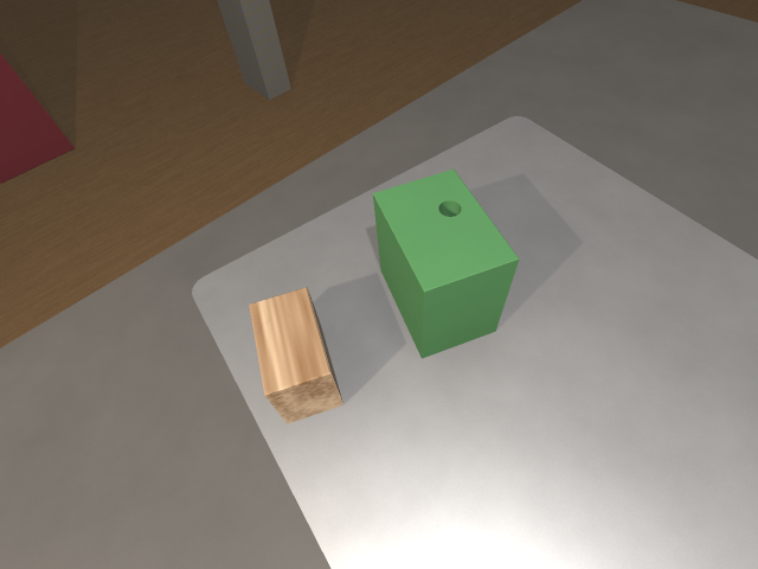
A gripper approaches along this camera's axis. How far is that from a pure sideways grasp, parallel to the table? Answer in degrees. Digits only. 55
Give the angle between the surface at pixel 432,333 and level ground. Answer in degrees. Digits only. 90
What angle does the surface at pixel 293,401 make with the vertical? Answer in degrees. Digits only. 0
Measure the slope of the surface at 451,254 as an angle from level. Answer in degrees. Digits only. 0
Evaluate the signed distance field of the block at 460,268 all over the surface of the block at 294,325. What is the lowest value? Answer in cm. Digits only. 5
